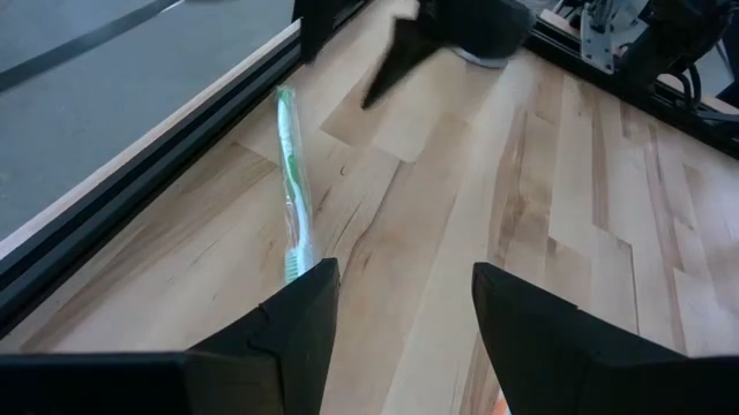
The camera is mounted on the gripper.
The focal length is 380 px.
(1) Estimate the distance that separates the spot at pixel x=51, y=144 and the spot at pixel x=172, y=333.
A: 66 cm B: 16 cm C: 33 cm D: 132 cm
Solution: D
(2) How far off is the spot at pixel x=51, y=144 from whoever took this picture?
A: 114 cm B: 56 cm C: 27 cm D: 13 cm
Solution: A
(3) Straight-line distance, the spot at pixel x=664, y=159 to the spot at pixel x=262, y=100?
A: 48 cm B: 71 cm
Solution: A
(4) What distance is the spot at pixel x=172, y=333 from the camera at?
A: 9 cm B: 20 cm C: 13 cm D: 29 cm
Solution: B
(5) How far off is the spot at pixel x=237, y=129 from whoever took this picture?
A: 29 cm B: 14 cm C: 4 cm D: 7 cm
Solution: A
(6) Distance to the spot at pixel x=664, y=159 exceeds distance to the spot at pixel x=262, y=100 by how much?
A: 29 cm B: 15 cm
Solution: B
(7) Could you tell me how far apart the spot at pixel x=418, y=40 and the spot at pixel x=117, y=100 really are?
A: 146 cm B: 319 cm C: 698 cm D: 1528 cm
Solution: A
(8) Is the spot at pixel x=418, y=40 more in the foreground than the spot at pixel x=117, y=100?
A: No B: Yes
Solution: B
